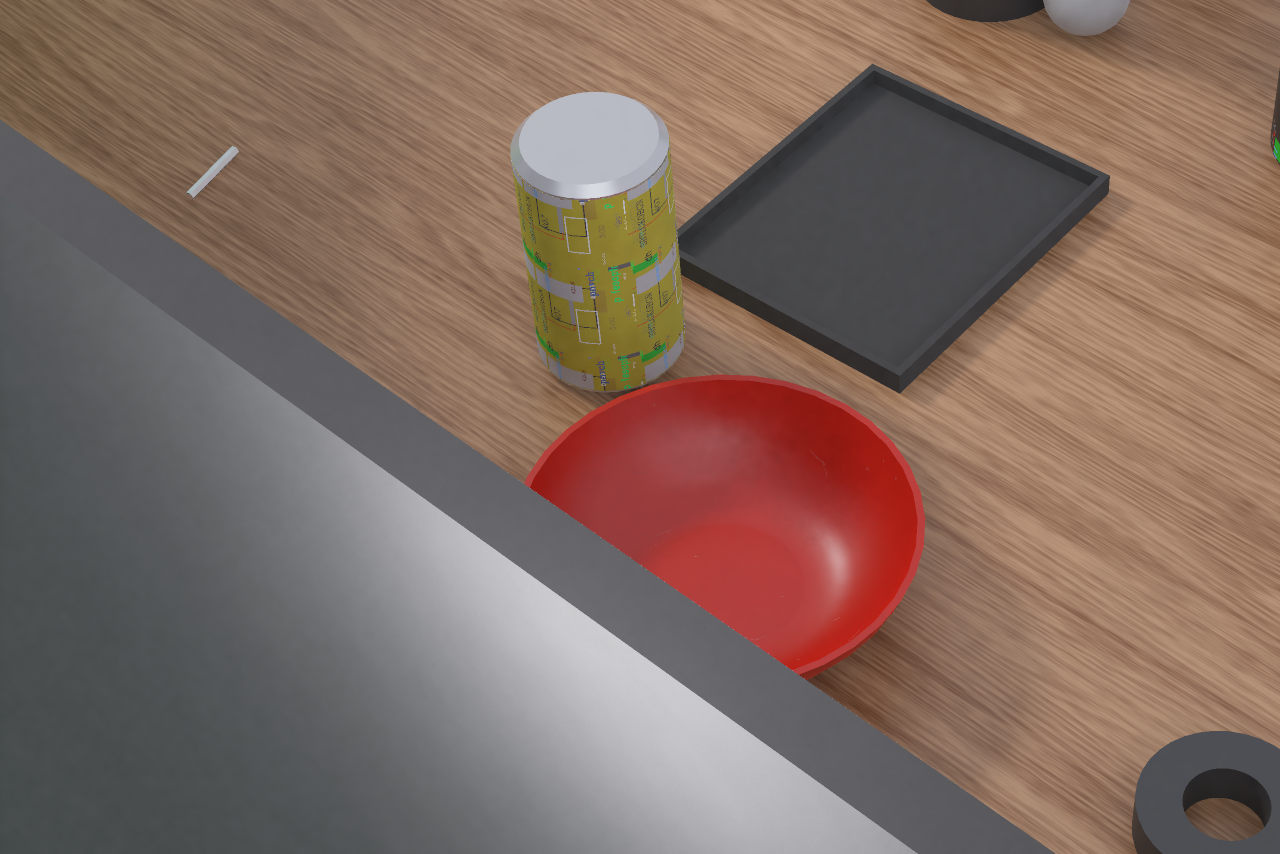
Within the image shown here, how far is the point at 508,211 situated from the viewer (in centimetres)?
123.4

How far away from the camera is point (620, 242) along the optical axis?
1.081 m

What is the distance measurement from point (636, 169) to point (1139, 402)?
24.2 centimetres

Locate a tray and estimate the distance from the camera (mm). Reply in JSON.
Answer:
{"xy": [886, 225], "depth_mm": 1205}

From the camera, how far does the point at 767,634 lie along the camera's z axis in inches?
41.21

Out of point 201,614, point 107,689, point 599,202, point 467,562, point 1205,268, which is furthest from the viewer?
point 1205,268

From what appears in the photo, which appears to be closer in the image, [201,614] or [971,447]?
[201,614]

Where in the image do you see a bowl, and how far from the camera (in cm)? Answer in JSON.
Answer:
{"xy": [749, 507], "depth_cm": 109.2}

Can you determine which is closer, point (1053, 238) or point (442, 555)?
point (442, 555)

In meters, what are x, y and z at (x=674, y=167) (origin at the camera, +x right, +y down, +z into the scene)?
(0.016, -0.123, 1.247)

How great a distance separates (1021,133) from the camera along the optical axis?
4.087 feet

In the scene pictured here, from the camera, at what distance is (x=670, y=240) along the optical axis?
1105 mm

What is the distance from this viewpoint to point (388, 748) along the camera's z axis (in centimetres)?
79.6

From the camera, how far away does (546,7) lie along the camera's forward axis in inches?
52.65

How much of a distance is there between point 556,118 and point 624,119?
29mm

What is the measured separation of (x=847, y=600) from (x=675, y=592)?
0.418 metres

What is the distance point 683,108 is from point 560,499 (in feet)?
0.920

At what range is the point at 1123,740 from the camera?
1004 millimetres

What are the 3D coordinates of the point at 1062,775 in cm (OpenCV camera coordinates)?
(16.1, 13.2, 99.6)
